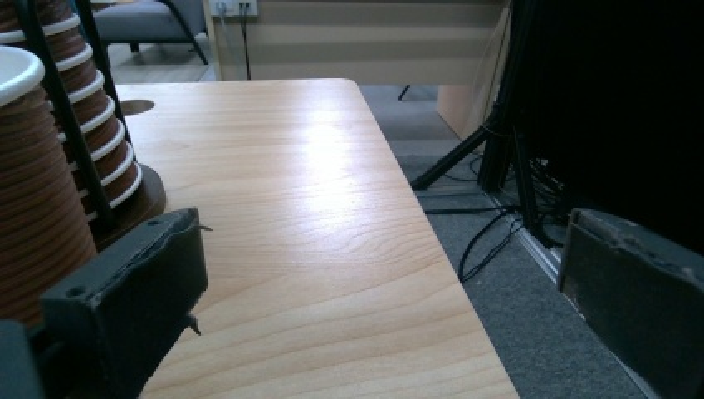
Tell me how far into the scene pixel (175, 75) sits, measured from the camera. ~270.4cm.
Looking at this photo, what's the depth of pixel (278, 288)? ~17.7cm.
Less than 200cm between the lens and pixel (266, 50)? Yes.
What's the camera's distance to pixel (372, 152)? ~30.0cm.
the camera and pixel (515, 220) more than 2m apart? No.
